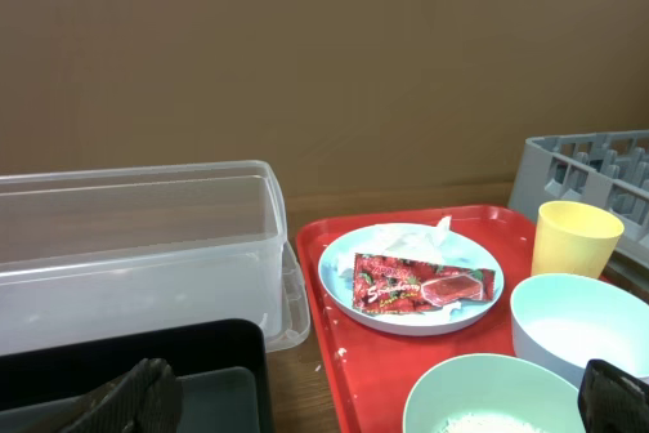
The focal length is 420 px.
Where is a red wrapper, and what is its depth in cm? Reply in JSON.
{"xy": [401, 285], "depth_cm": 38.2}
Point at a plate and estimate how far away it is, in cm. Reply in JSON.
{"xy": [464, 253], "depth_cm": 46.9}
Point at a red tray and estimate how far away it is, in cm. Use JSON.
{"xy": [377, 361], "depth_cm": 33.5}
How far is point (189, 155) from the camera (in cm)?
54.3
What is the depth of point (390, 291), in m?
0.376
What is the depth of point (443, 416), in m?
0.275
